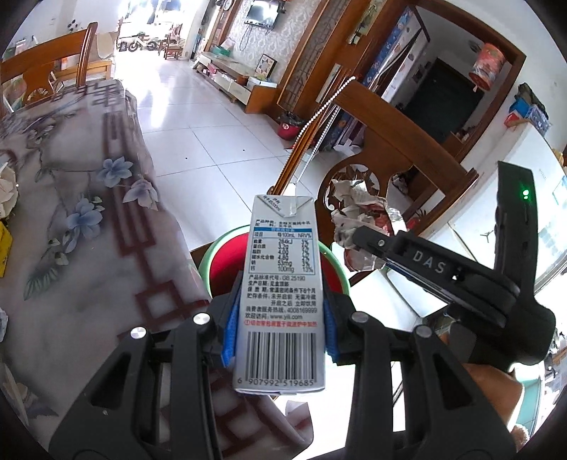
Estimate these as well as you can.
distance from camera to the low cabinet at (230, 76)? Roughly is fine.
Its depth is about 233 cm.
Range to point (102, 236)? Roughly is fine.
It's 17 cm away.
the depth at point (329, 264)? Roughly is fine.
About 38 cm from the camera.
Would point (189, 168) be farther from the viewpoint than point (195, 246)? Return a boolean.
true
